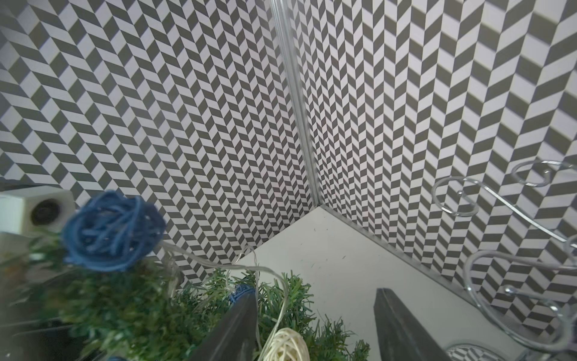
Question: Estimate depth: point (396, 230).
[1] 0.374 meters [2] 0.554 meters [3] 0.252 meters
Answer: [2]

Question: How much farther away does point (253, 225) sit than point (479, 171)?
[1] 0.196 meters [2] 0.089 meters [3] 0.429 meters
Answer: [3]

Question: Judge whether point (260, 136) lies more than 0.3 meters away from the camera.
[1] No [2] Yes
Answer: [2]

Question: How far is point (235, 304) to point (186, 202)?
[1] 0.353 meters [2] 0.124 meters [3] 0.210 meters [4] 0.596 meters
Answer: [4]

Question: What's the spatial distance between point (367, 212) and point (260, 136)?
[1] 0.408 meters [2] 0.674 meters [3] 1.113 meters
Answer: [1]

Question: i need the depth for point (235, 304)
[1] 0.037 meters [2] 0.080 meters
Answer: [2]

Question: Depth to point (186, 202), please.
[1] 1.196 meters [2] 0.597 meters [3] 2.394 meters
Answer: [2]

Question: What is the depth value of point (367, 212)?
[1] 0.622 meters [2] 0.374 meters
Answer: [1]

